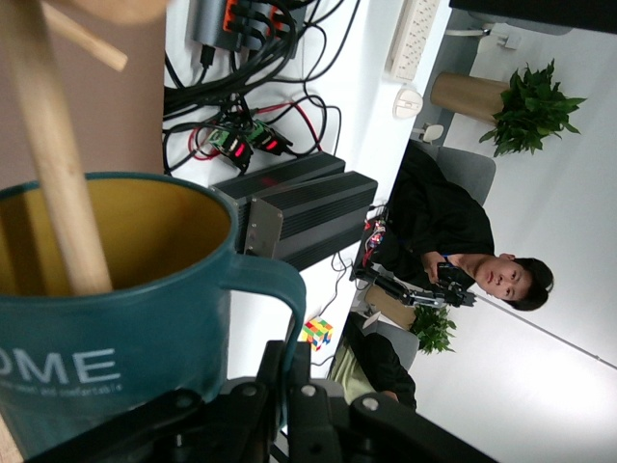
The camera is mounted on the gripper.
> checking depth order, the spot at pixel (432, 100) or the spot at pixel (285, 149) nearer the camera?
spot at pixel (285, 149)
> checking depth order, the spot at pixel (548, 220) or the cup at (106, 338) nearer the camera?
cup at (106, 338)
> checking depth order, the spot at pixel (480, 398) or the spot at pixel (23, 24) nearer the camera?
spot at pixel (23, 24)
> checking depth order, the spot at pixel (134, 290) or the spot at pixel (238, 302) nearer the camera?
spot at pixel (134, 290)
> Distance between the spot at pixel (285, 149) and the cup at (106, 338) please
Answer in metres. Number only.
0.508
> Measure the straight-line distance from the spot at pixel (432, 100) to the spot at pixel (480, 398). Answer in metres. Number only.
2.571
